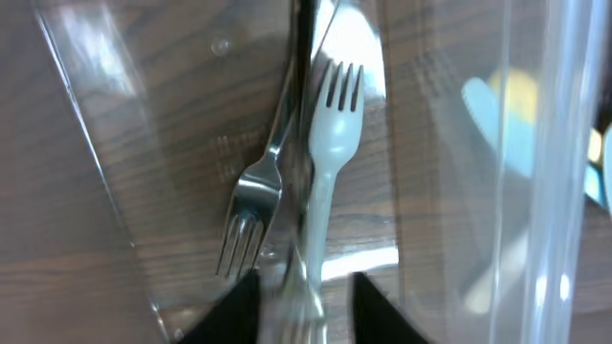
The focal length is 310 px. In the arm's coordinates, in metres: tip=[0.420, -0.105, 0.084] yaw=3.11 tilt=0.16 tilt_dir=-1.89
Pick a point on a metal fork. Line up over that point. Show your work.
Metal fork: at (251, 205)
Going straight down, the gripper lands at: (299, 191)
Offset right in the image ≈ -0.026 m
Offset up in the image ≈ -0.007 m
Image right, in the arm's axes = (cos(yaw), sin(yaw)) = (cos(3.11), sin(3.11)) = (-1.000, 0.032)
Image up, in the arm's axes = (-sin(yaw), cos(yaw)) = (-0.032, -1.000)
Move = offset right × image right + offset up × image up = -0.026 × (-1.000, 0.032) + (-0.007) × (-0.032, -1.000) = (0.026, 0.006) m
Goal = tip + move = (0.420, -0.105) + (0.026, 0.006) = (0.446, -0.099) m
Length of the move = √(0.026² + 0.006²) = 0.027 m
Lined up before moving (within 0.02 m)? 0.027 ≥ 0.02, so no
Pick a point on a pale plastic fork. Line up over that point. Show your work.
Pale plastic fork: at (335, 134)
Going straight down, the gripper lands at: (299, 191)
Offset right in the image ≈ 0.017 m
Offset up in the image ≈ 0.035 m
Image right, in the arm's axes = (cos(yaw), sin(yaw)) = (cos(3.11), sin(3.11)) = (-1.000, 0.032)
Image up, in the arm's axes = (-sin(yaw), cos(yaw)) = (-0.032, -1.000)
Move = offset right × image right + offset up × image up = 0.017 × (-1.000, 0.032) + 0.035 × (-0.032, -1.000) = (-0.018, -0.034) m
Goal = tip + move = (0.420, -0.105) + (-0.018, -0.034) = (0.402, -0.139) m
Length of the move = √((-0.018)² + (-0.034)²) = 0.038 m
Lined up before moving (within 0.02 m)? 0.038 ≥ 0.02, so no
